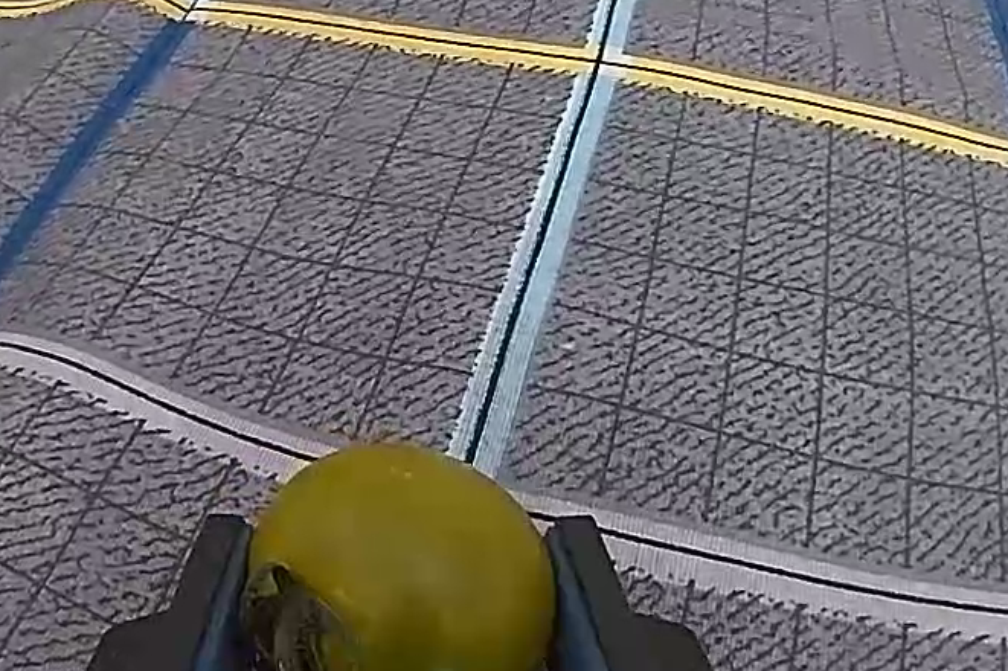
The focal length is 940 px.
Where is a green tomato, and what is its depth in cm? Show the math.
Pixel: (400, 600)
Edge pixels: (248, 585), (552, 613)
Size in the image = sqrt((552 - 248)^2 + (613 - 585)^2) = 305 px
True size ≈ 3.3 cm
Distance = focal length * true size / size in the image = 940 * 3.3 / 305 = 10.2 cm
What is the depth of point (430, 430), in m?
0.145
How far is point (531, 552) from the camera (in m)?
0.102
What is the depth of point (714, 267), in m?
0.161
